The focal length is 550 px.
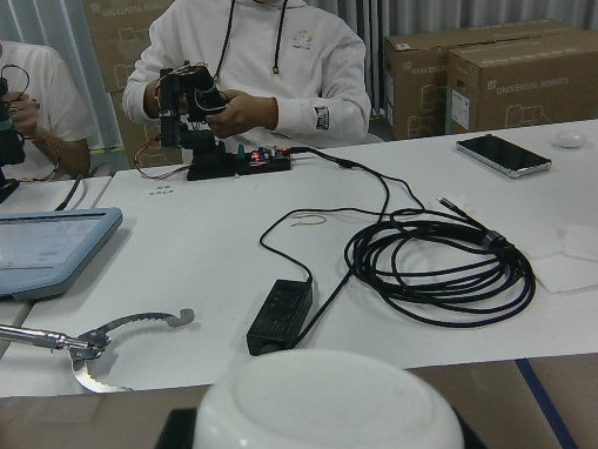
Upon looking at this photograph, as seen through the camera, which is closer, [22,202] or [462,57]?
[22,202]

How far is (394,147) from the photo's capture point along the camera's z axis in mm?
1058

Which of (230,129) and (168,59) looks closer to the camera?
(230,129)

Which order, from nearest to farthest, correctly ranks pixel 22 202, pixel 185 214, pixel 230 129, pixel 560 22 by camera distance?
1. pixel 185 214
2. pixel 22 202
3. pixel 230 129
4. pixel 560 22

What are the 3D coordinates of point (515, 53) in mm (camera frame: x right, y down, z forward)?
(967, -766, 2517)

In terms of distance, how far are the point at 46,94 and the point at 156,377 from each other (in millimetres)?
1010

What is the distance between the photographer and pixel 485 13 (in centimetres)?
310.1

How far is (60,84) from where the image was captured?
1.355 m

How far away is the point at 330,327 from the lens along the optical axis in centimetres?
62.4

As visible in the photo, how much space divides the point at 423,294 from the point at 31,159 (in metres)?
0.950

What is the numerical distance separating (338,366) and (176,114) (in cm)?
95.6

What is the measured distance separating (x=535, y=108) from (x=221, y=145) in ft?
6.299

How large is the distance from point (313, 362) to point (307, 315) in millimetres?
512

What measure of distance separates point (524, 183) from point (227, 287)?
50.0cm

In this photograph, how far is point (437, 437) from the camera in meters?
0.111

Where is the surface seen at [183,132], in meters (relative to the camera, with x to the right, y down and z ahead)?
(-0.216, -0.173, 1.020)

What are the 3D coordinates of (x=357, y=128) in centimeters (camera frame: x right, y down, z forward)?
(14.2, -23.3, 134.7)

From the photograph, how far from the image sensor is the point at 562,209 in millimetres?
800

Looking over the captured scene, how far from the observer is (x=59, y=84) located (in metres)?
1.352

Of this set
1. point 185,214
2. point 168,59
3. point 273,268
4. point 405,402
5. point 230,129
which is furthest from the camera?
point 168,59

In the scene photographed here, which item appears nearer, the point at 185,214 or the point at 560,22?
the point at 185,214

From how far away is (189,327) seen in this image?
64.4 cm

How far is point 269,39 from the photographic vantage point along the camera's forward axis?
4.334ft
